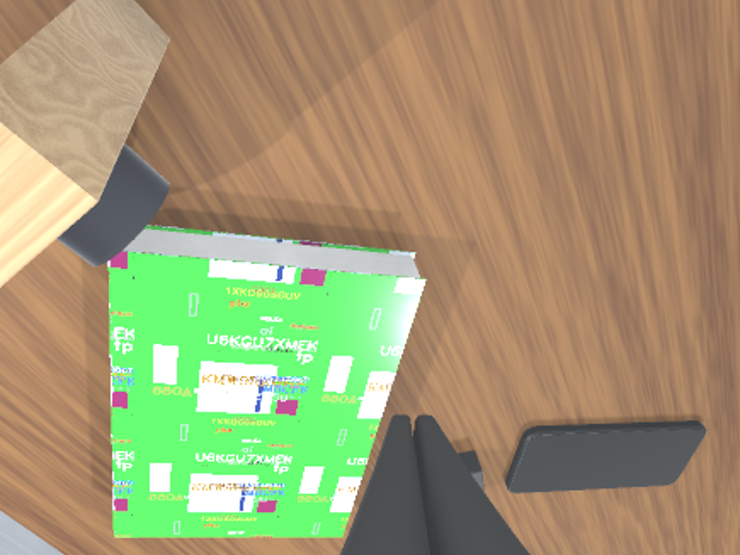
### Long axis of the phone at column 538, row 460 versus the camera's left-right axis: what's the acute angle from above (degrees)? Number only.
7

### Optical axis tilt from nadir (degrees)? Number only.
37

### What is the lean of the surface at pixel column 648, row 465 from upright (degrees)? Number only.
90

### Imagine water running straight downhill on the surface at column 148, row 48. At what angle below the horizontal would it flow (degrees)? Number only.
90

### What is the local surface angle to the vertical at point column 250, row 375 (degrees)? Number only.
90

